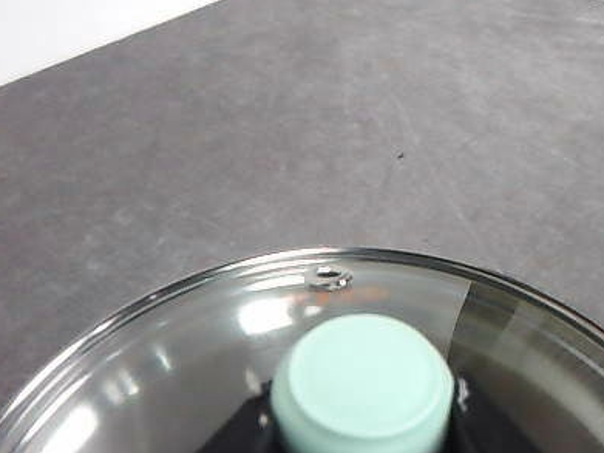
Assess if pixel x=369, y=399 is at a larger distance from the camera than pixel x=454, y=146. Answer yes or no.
No
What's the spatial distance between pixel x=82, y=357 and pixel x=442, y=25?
Around 56.4 centimetres
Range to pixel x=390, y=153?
Around 49.2 centimetres
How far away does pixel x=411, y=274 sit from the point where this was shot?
Around 17.7 centimetres
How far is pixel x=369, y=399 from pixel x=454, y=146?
Around 41.9 centimetres
